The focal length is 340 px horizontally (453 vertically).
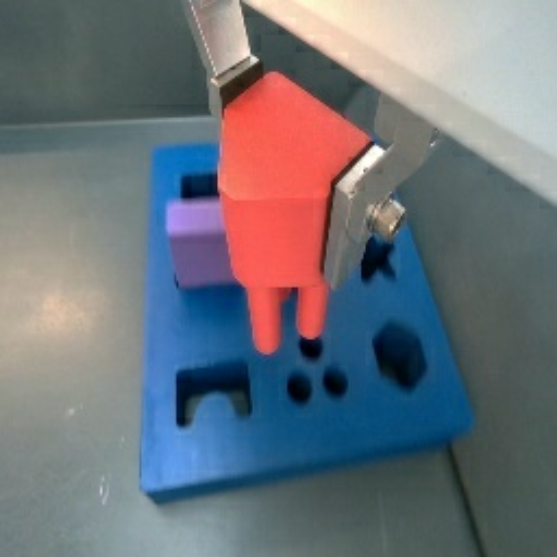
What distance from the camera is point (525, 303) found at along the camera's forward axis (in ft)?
0.85

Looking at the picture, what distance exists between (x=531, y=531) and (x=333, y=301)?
17.7 centimetres

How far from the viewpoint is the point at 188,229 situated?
0.23m

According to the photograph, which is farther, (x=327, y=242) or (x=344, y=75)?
(x=344, y=75)

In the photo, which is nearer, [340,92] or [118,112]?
[118,112]

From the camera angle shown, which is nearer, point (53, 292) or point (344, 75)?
point (53, 292)

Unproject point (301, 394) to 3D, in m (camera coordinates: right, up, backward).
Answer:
(0.022, -0.066, -0.258)

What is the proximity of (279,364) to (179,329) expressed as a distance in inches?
2.99

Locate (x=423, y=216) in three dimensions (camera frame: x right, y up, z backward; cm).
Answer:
(15.0, 4.6, -33.5)

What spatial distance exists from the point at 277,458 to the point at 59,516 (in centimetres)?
16.0

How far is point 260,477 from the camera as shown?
0.759ft

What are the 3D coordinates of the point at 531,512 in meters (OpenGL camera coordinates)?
(0.178, -0.121, -0.231)

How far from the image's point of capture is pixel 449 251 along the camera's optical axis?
31.0 centimetres

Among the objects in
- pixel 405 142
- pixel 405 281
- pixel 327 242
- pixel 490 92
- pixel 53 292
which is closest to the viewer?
pixel 490 92

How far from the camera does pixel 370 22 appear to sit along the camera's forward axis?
2.84 inches

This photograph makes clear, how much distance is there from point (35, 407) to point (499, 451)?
14.07 inches

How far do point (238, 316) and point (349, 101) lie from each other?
291mm

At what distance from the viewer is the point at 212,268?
253 millimetres

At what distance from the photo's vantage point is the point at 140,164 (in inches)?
15.00

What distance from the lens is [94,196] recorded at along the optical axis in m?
0.36

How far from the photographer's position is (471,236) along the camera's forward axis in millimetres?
298

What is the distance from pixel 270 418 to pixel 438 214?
0.22m

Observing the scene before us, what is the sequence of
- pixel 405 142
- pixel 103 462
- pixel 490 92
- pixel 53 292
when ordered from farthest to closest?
pixel 53 292 > pixel 103 462 > pixel 405 142 > pixel 490 92
